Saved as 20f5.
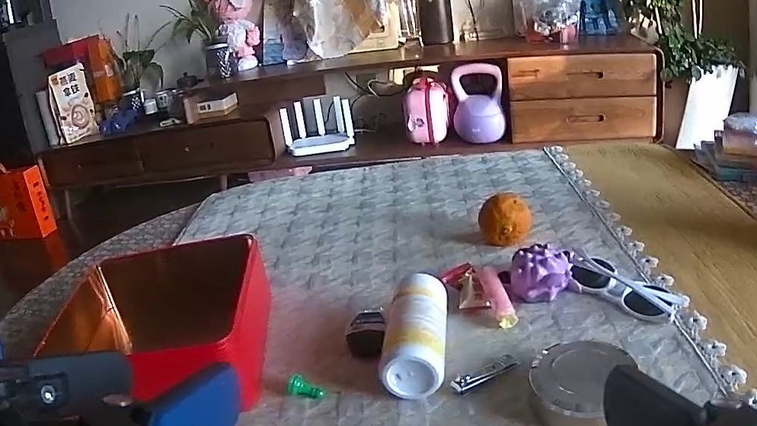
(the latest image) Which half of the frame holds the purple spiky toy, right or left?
right
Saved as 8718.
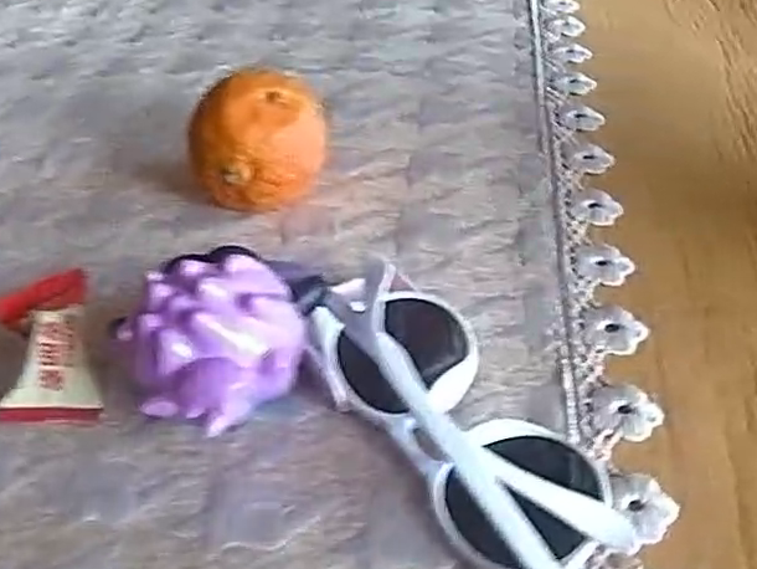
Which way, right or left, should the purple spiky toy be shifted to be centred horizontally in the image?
right
